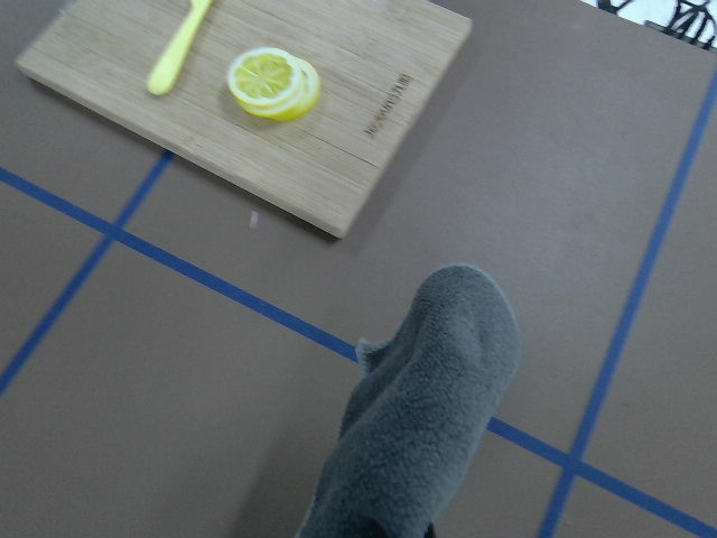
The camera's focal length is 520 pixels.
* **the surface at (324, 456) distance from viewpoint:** 14.3 in.
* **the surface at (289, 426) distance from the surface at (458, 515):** 5.2 in.
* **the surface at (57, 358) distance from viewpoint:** 14.5 in.
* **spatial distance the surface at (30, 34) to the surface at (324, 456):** 16.3 in.
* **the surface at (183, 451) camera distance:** 14.0 in.
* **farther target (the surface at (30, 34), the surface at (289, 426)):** The surface at (30, 34).
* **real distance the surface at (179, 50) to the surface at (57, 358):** 10.1 in.
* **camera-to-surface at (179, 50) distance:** 16.7 in.
